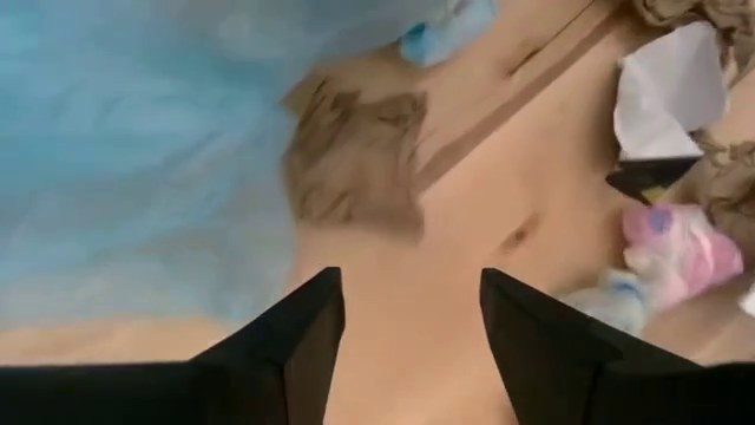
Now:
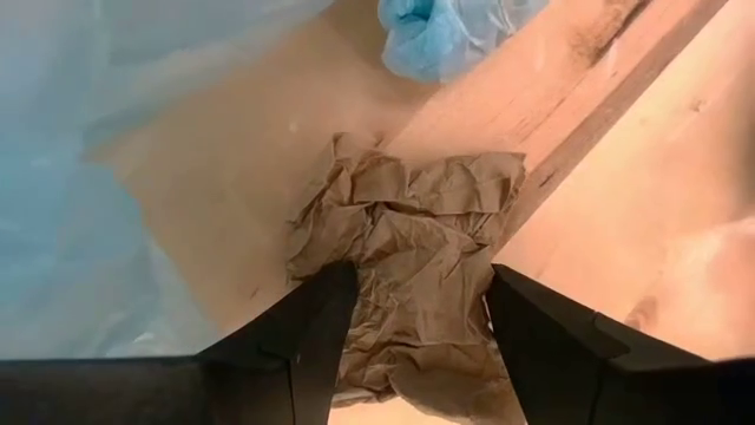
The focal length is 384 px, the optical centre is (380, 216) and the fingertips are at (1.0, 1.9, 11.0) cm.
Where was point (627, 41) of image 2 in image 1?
[526, 69]
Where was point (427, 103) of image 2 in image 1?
[417, 83]
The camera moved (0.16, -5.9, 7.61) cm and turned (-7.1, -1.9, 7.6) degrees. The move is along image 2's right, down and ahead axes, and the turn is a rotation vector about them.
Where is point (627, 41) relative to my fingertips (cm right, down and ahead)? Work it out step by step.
Same point in image 1: (526, 69)
Lens distortion: small
Corrected for the turn = (526, 69) rotated by (7.1, 1.9, -7.6) degrees = (525, -12)
Disparity in x = 525 - 627 = -102 px
Pixels from centre = 525 - 380 = 145 px
Depth = (focal length * move right - pixels from centre * move ahead) / disparity = (384 * 0.16 - 145 * 7.61) / (-102) = (61.44 - 1103.45) / (-102) = -1042.01 / (-102) = 10.2 cm
Right of the camera = (x - centre x) * depth / focal length = (627 - 380) * 10.2 / 384 = 6.6 cm
Down from the camera = (y - centre y) * depth / focal length = (41 - 216) * 10.2 / 384 = -4.6 cm
Offset = (right, down, depth) - fingertips = (6.6, -4.6, 10.2) - (1.0, 1.9, 11.0) = (5.6, -6.5, -0.8) cm
Between the fingers? no
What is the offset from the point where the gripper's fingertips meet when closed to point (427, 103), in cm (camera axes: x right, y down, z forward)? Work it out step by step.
Same point in image 1: (417, 83)
Lens distortion: small
Corrected for the turn = (417, 83) rotated by (7.1, 1.9, -7.6) degrees = (410, 22)
Disparity in y = 22 - 103 = -81 px
Pixels from centre = 22 - 216 = -194 px
Depth = (focal length * move down - pixels from centre * move ahead) / disparity = (384 * (-5.9) - (-194) * 7.61) / (-81) = (-2265.6 - (-1476.34)) / (-81) = -789.26 / (-81) = 9.7 cm
Right of the camera = (x - centre x) * depth / focal length = (427 - 380) * 9.7 / 384 = 1.2 cm
Down from the camera = (y - centre y) * depth / focal length = (103 - 216) * 9.7 / 384 = -2.9 cm
Offset = (right, down, depth) - fingertips = (1.2, -2.9, 9.7) - (1.0, 1.9, 11.0) = (0.2, -4.8, -1.3) cm
Between the fingers? no
